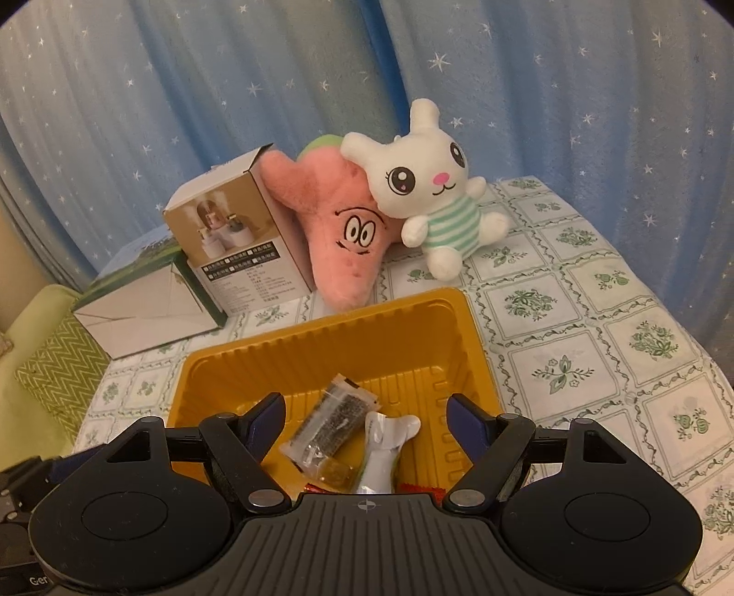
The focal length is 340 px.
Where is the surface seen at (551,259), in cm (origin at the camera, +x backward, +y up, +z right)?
(-34.5, 6.6, 21.0)

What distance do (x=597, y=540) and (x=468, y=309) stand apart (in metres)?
0.213

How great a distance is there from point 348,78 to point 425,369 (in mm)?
422

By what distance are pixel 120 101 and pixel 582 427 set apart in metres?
0.903

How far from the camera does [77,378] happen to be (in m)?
0.829

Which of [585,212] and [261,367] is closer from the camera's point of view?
[261,367]

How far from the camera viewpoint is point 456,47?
1.198 feet

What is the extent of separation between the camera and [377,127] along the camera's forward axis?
0.471 meters

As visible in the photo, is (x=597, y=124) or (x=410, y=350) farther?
(x=597, y=124)

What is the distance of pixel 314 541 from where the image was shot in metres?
0.046

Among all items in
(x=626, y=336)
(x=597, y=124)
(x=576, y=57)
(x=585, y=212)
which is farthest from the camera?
(x=585, y=212)

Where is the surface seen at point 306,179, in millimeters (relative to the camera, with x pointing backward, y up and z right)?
(-361, 154, -67)

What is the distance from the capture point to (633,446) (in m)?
0.187

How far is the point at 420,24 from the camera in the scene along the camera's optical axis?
346 millimetres

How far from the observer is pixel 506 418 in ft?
0.298

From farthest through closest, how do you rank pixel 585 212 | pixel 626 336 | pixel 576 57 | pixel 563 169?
pixel 585 212 > pixel 563 169 > pixel 576 57 > pixel 626 336

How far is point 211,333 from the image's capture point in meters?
0.447

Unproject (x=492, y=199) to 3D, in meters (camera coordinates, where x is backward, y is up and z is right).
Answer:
(-0.470, 0.177, 0.190)

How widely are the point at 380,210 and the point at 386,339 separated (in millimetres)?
153

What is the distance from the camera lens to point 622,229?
0.551 meters

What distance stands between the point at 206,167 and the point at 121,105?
278 millimetres

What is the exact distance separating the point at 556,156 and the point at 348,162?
0.402m
